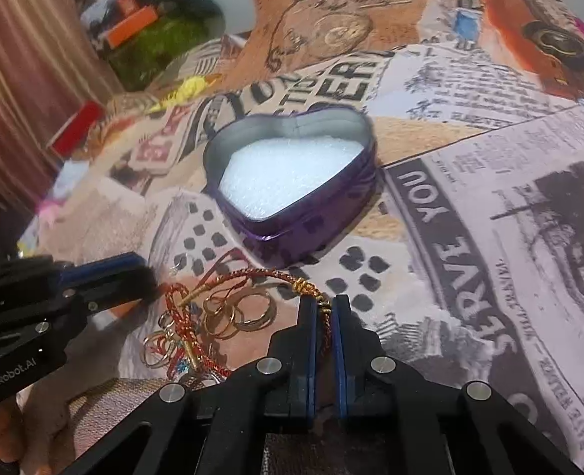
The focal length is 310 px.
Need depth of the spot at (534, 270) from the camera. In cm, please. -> Approx. 11.0cm.
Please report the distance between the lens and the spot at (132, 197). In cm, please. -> Approx. 26.1cm.
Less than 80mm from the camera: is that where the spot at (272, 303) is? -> No.
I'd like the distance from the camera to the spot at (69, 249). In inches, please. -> Approx. 9.4in.
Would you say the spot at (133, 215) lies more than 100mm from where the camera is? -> Yes.
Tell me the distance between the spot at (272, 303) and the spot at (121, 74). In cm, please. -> Approx. 191.5cm.
